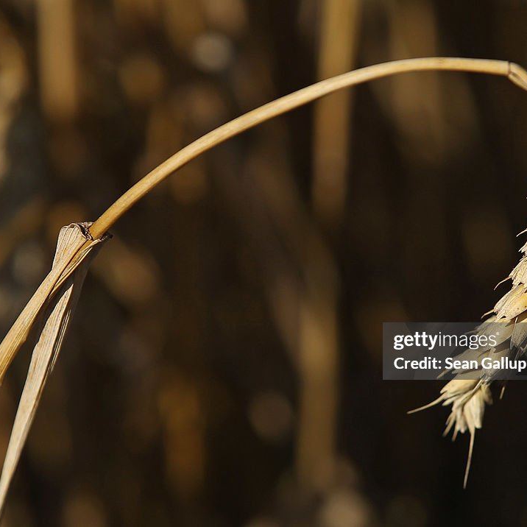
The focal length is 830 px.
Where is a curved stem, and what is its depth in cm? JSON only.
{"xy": [283, 109], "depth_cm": 18.6}
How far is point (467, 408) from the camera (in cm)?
22.2
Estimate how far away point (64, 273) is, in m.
0.199
